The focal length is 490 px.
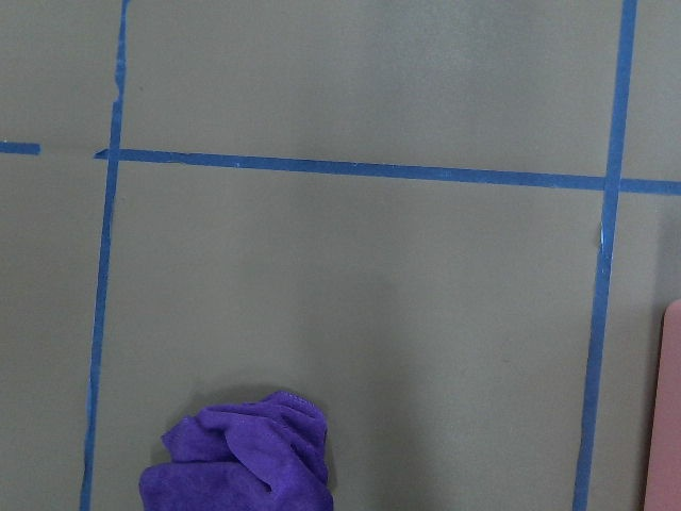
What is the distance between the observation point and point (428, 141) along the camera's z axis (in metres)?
0.382

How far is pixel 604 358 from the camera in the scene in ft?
1.192

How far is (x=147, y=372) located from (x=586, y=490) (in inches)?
14.18

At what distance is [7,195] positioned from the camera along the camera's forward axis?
438mm

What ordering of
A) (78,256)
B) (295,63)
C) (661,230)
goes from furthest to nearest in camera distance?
(78,256) → (295,63) → (661,230)

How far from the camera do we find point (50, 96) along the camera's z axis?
1.416 feet

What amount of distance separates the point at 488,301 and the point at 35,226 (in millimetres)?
392

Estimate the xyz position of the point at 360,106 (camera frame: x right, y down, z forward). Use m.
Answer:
(0.015, -0.117, 0.390)

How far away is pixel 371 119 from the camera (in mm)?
389

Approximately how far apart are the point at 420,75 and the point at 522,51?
0.077m

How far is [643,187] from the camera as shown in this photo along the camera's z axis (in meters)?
0.359

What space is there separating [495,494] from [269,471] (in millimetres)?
173

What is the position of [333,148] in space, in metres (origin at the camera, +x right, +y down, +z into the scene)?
(-0.007, -0.084, 0.394)

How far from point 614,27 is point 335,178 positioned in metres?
0.234

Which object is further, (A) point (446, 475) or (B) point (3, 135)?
(B) point (3, 135)

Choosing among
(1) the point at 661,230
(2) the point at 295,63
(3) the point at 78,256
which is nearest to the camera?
(1) the point at 661,230

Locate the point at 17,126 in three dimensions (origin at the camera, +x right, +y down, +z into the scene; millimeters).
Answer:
(-289, -114, 437)

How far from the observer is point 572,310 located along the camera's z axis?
1.202ft

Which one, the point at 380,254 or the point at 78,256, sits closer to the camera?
the point at 380,254

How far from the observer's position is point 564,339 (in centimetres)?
36.7

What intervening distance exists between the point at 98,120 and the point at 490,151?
1.080 ft

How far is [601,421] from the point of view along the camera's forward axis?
364mm

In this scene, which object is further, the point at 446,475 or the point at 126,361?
the point at 126,361
